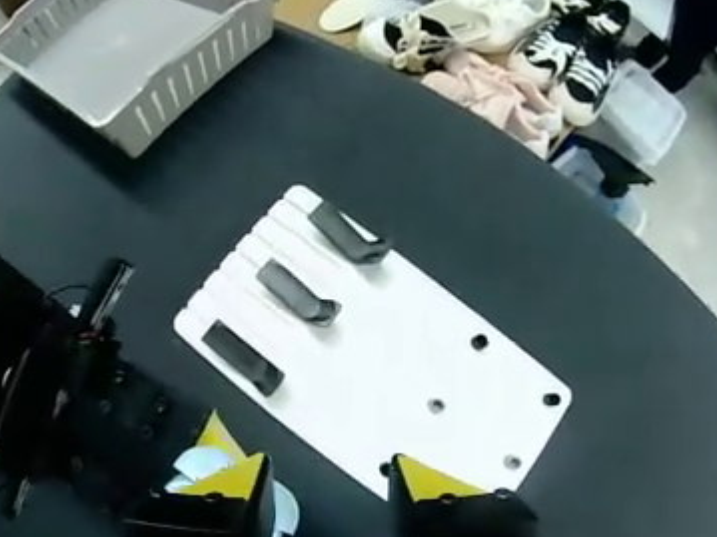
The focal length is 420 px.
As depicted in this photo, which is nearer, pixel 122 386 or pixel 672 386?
pixel 122 386

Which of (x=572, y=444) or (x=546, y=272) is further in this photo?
(x=546, y=272)

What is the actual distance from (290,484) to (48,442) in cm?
19.9

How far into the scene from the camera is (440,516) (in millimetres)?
82

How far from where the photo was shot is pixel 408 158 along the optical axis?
0.384m

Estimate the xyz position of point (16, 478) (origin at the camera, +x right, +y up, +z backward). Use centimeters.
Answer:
(-14.5, -8.7, -11.8)

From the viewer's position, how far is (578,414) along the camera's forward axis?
0.317 meters

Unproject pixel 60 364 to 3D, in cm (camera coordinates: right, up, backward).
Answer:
(-11.4, -3.5, -12.9)

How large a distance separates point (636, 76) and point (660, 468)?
1.468 metres

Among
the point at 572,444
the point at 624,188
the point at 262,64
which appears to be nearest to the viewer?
the point at 572,444

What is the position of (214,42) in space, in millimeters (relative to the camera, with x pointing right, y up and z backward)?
(-136, 224, -354)

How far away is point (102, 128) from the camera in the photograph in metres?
0.293

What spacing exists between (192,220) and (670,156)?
193.6 centimetres

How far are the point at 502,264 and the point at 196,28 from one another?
1.456 feet

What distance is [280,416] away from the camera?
0.295 meters

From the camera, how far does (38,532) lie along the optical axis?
24.2 centimetres

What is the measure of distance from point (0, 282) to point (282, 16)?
2.778 ft

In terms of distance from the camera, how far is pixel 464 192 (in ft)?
1.237

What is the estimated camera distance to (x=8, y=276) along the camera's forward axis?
0.465 feet

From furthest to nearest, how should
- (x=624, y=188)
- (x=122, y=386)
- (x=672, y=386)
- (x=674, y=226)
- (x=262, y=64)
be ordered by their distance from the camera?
1. (x=674, y=226)
2. (x=624, y=188)
3. (x=262, y=64)
4. (x=672, y=386)
5. (x=122, y=386)

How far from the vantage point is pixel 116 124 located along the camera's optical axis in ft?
1.003

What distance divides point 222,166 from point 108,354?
10.22 inches

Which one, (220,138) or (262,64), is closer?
(220,138)
